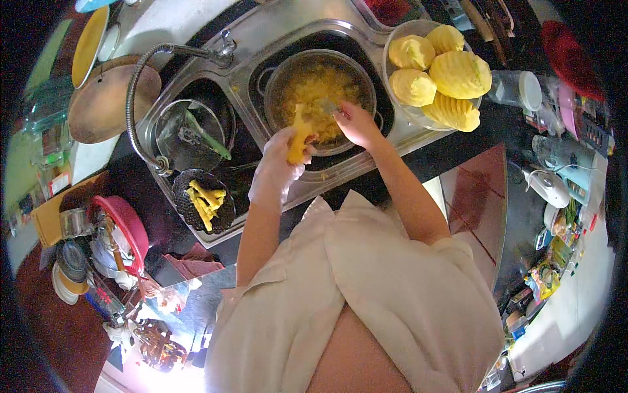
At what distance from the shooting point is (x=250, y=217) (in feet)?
1.236

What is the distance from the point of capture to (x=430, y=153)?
0.399m

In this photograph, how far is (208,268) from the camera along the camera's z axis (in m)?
0.640

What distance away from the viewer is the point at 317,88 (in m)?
0.463

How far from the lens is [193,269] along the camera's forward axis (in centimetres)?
65.5

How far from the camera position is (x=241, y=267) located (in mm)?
372

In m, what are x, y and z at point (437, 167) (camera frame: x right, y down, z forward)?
(0.297, -0.082, 0.413)

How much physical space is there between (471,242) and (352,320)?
0.928 metres

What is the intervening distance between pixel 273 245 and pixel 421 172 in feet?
1.227

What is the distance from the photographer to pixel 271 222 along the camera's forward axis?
0.384 meters

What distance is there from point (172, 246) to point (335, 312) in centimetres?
71.7

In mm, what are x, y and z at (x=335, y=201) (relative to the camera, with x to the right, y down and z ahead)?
(52, 1, 475)

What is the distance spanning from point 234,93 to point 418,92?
38.1 cm

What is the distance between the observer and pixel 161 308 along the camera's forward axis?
1033mm

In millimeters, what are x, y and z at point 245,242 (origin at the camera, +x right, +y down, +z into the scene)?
(-134, 82, 377)

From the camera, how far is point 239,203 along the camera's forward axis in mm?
521
